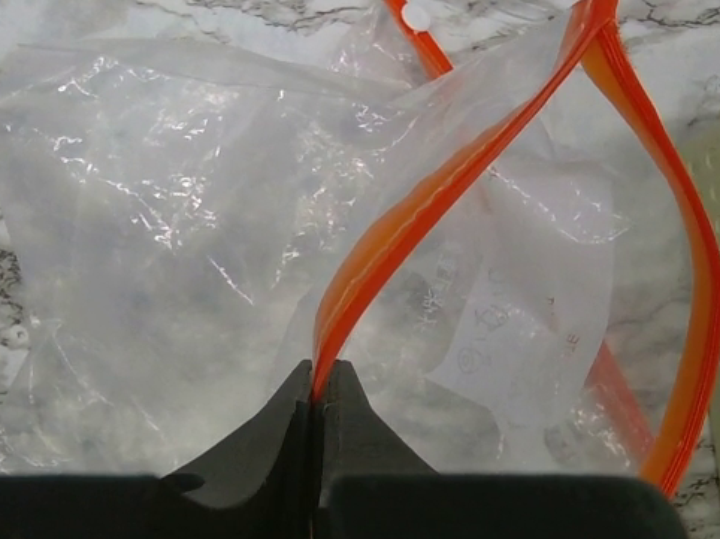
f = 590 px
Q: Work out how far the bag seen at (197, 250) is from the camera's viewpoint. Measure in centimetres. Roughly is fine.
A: 30 cm
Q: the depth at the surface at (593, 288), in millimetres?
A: 293 mm
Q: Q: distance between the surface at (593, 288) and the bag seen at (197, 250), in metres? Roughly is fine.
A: 0.20 m
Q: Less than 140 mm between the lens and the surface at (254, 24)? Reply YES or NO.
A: NO
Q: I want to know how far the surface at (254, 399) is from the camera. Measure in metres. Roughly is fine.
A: 0.29 m
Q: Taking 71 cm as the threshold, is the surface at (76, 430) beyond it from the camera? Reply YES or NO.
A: NO
